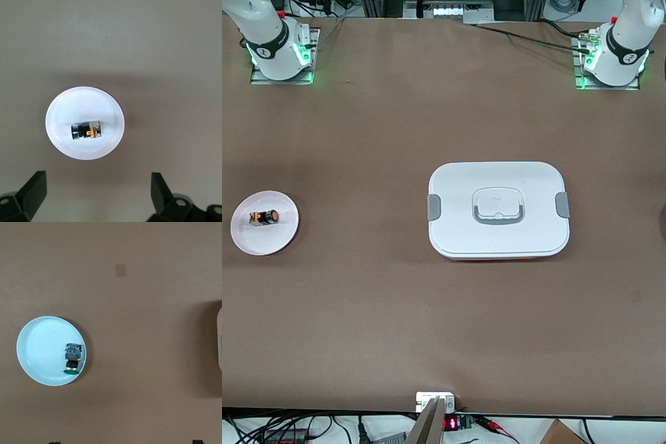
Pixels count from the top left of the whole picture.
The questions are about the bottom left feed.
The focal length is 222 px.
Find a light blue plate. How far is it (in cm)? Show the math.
Pixel: (40, 348)
Edges: (16, 351), (86, 351)
Size in the image = 86 − 16 = 70 px
Actual size ≈ 18.7 cm
Distance from the camera = focal length × actual size / size in the image = 222 × 18.7 / 70 = 59.3 cm
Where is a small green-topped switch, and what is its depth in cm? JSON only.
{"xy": [73, 358], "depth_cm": 56.4}
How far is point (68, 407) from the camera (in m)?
0.628
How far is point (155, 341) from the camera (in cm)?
57.7
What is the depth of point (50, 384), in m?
0.597
